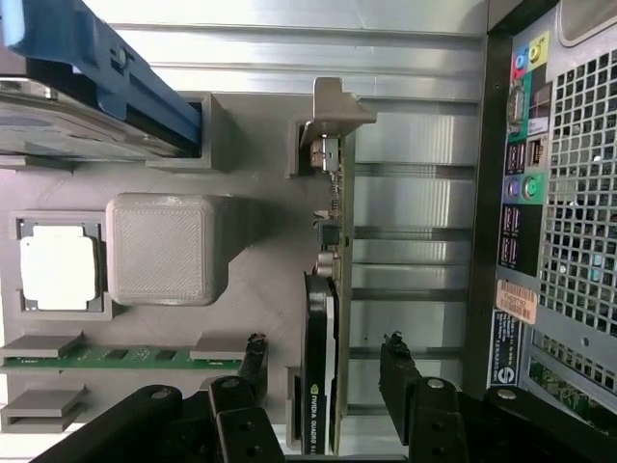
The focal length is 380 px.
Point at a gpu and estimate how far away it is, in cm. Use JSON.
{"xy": [318, 387], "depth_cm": 16.5}
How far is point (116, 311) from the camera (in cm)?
22.9
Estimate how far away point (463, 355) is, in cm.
23.8
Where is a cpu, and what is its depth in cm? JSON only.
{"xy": [58, 263], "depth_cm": 21.7}
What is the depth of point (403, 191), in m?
0.239
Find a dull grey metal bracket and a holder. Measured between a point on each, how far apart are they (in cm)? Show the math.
Dull grey metal bracket: pixel (337, 105), depth: about 11.0 cm
Holder: pixel (159, 249), depth: about 9.4 cm
Difference across the image: about 6.1 cm
Depth difference = 11.0 - 9.4 = 1.6 cm
Total distance = sqrt(difference across the image^2 + depth difference^2) = sqrt(6.1^2 + 1.6^2) = 6.3 cm
